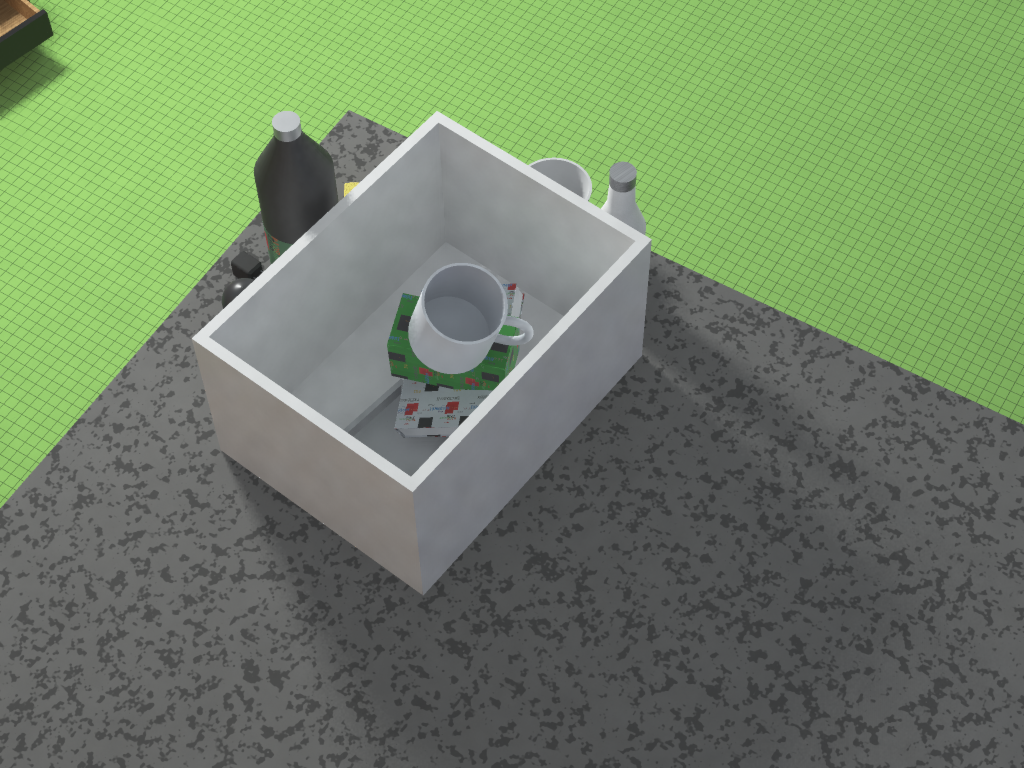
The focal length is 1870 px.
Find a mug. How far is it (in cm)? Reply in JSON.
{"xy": [461, 319], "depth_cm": 203.8}
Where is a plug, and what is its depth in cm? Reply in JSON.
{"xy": [246, 266], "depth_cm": 224.2}
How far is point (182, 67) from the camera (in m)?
3.676
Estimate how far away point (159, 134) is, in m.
3.579
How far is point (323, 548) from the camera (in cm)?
205.9
